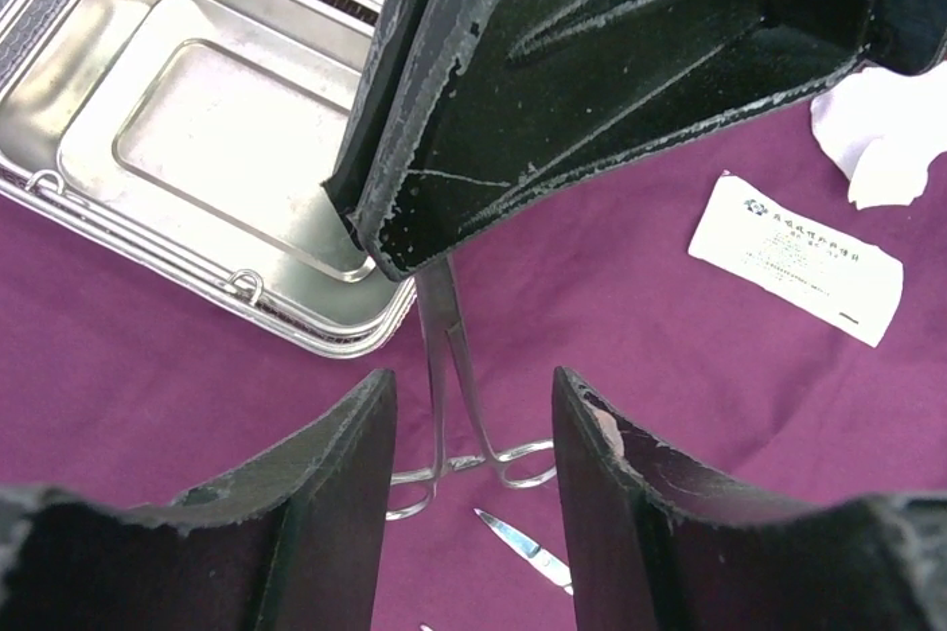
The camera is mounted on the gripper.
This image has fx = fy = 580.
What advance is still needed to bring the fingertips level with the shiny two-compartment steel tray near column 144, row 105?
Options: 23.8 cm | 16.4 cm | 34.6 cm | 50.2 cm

23.8 cm

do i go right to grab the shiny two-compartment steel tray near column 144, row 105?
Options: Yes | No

No

